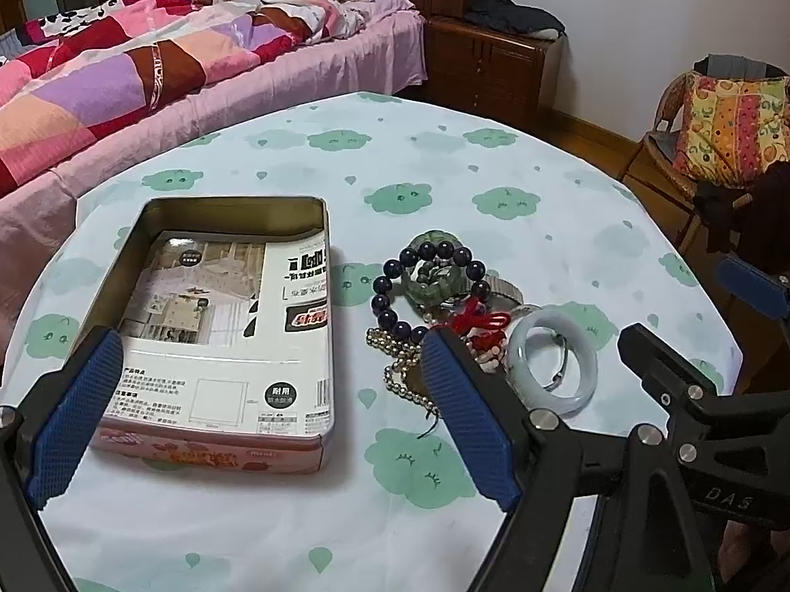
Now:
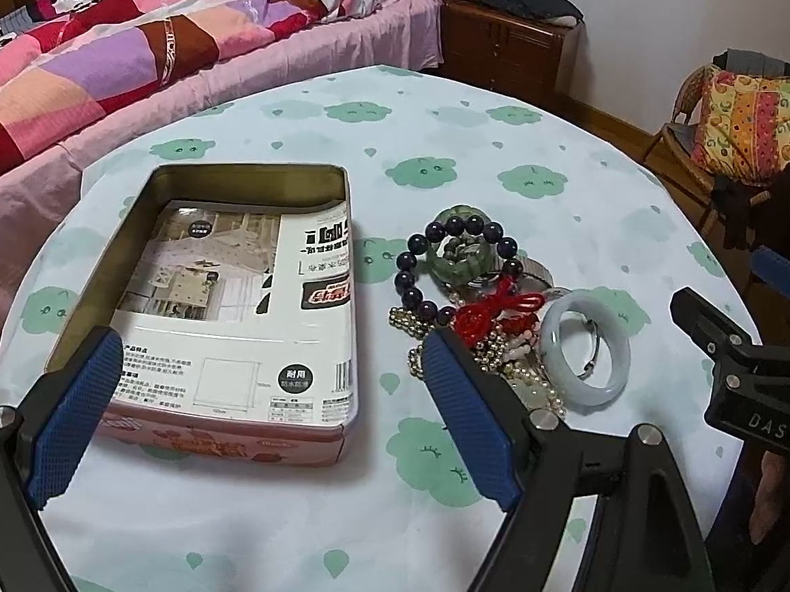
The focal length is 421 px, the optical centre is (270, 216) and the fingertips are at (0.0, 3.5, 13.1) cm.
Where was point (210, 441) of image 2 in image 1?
[204, 453]
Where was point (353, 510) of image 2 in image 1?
[335, 514]
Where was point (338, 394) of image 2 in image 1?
[319, 408]
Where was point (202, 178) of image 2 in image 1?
[191, 210]
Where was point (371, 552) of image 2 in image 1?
[353, 552]
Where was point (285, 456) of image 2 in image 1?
[272, 465]
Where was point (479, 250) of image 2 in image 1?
[450, 273]
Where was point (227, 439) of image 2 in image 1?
[220, 450]
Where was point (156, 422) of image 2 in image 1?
[155, 436]
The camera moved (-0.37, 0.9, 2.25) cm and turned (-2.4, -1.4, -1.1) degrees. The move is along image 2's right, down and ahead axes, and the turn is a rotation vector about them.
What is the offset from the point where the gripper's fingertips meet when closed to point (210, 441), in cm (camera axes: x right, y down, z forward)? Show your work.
Same point in image 1: (204, 453)
Lens distortion: too large to triangulate
Estimated depth ≈ 17.0 cm
Right of the camera ≈ -2.7 cm
Down from the camera ≈ 10.2 cm
From the fingertips = (right, down, depth) - fingertips = (-2.7, 10.2, 17.0) - (0.0, 3.5, 13.1) = (-2.7, 6.7, 3.9) cm
Between the fingers? no
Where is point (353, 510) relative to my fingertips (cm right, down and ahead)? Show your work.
Same point in image 1: (335, 514)
Lens distortion: too large to triangulate
Estimated depth ≈ 15.5 cm
Right of the camera ≈ 3.8 cm
Down from the camera ≈ 13.5 cm
From the fingertips = (right, down, depth) - fingertips = (3.8, 13.5, 15.5) - (0.0, 3.5, 13.1) = (3.8, 10.0, 2.4) cm
Between the fingers? no
